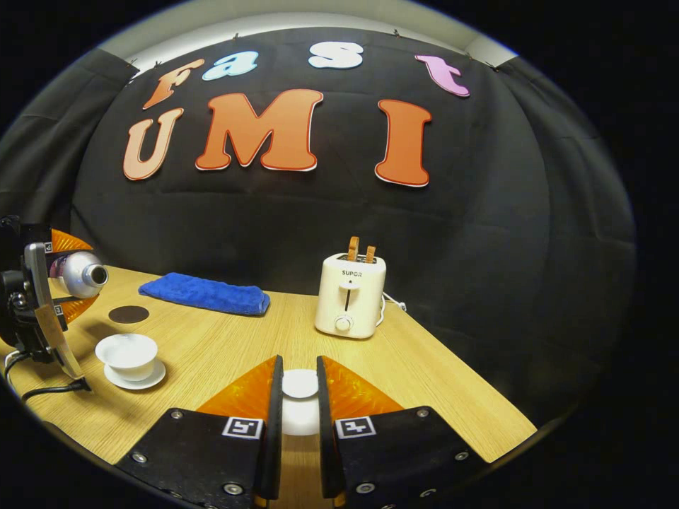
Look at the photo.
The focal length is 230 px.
Question: What is the distance between the camera and the toaster seen at (349, 297)? (Unit: centimeters) Return JSON.
Answer: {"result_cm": 41.3}

Question: Does the blue towel seen at (205, 293) or the tabletop seen at (238, 339) sit farther from the camera? Return JSON.
Answer: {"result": "blue towel"}

Question: Is it more than 20 centimetres from the camera to the dark coaster seen at (129, 313)? Return JSON.
Answer: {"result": true}

Question: Looking at this photo, what's the depth of the open teacup seen at (126, 351)? (Unit: centimeters) Return JSON.
Answer: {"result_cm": 15.2}

Question: What's the depth of pixel (236, 318) in this frame? (Unit: centimeters) Return JSON.
Answer: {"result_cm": 44.4}

Question: Estimate the distance between the camera and pixel (145, 331). (Unit: centimeters) Return JSON.
Answer: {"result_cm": 27.2}

